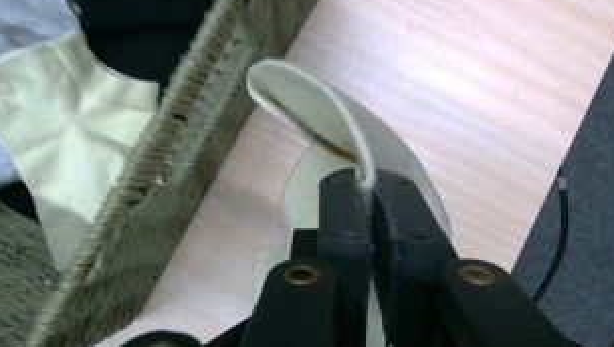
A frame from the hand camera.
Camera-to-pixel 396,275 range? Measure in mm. The camera is 78 mm from pixel 396,275.
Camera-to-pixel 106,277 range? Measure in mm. The camera is 188 mm from pixel 106,277.
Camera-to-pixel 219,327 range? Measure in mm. The camera is 274 mm from pixel 219,327.
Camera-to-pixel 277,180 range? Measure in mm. The camera is 279 mm from pixel 277,180.
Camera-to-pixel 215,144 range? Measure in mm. The camera is 234 mm from pixel 215,144.
